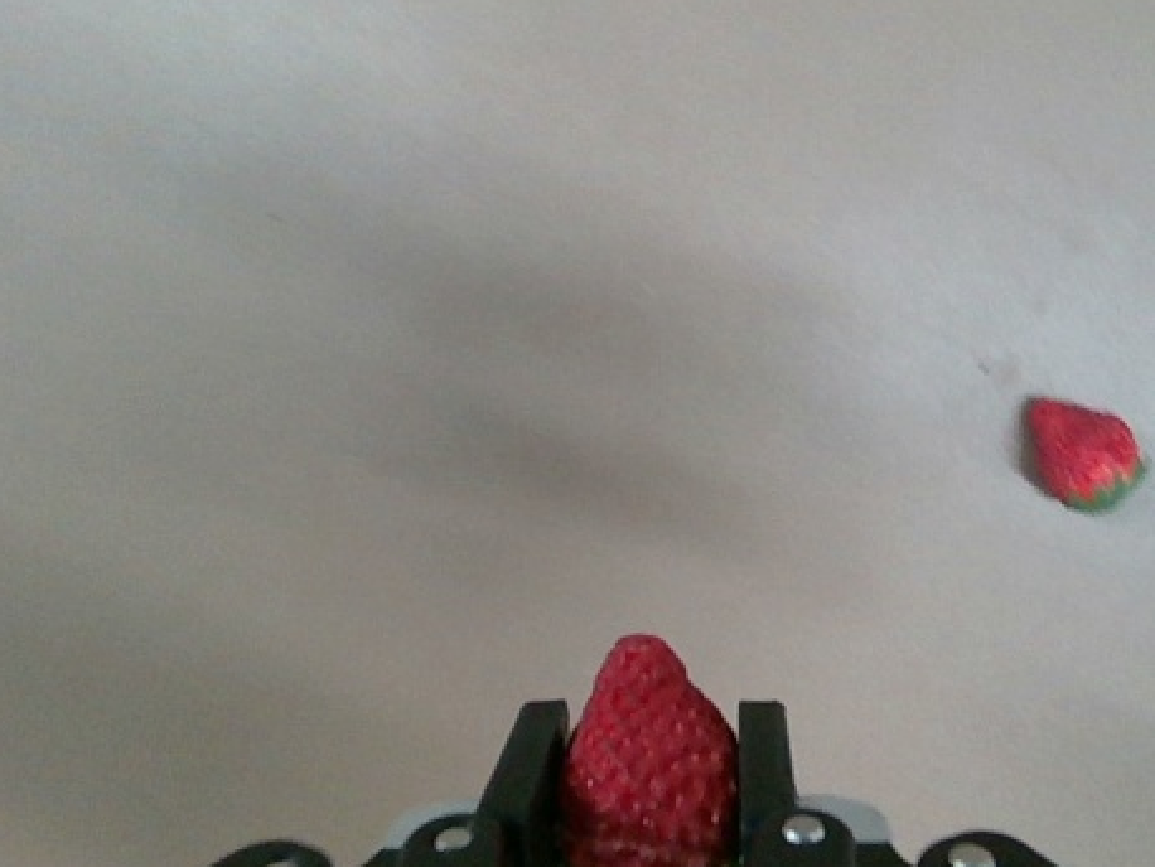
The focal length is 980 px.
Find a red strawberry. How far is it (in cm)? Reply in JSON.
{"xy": [651, 780], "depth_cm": 13.6}
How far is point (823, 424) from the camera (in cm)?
32.7
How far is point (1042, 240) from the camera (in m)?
0.314
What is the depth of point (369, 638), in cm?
34.7
